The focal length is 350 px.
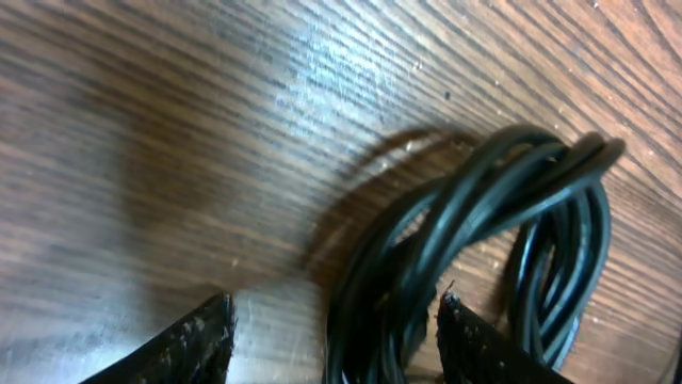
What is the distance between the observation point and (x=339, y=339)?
10.6cm

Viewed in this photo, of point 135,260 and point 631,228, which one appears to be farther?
point 631,228

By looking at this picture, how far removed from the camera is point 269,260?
0.331 ft

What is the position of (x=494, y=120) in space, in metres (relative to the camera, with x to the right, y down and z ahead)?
(0.051, -0.024, 0.115)

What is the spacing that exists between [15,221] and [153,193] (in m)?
0.03

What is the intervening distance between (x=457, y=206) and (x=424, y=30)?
0.171 feet

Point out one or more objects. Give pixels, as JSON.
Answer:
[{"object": "cable coil", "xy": [405, 266]}]

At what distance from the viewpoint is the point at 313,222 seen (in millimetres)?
103

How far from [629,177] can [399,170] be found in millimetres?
107

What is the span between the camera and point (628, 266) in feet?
0.51

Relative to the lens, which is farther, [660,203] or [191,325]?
[660,203]

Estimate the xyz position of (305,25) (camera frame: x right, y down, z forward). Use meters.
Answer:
(-0.010, -0.043, 0.090)

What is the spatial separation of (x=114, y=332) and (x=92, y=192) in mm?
39

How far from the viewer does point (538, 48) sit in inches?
4.47

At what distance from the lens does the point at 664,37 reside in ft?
0.43

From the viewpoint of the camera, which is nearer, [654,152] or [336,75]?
[336,75]

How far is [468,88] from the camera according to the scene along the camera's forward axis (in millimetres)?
109

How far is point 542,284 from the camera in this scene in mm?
126
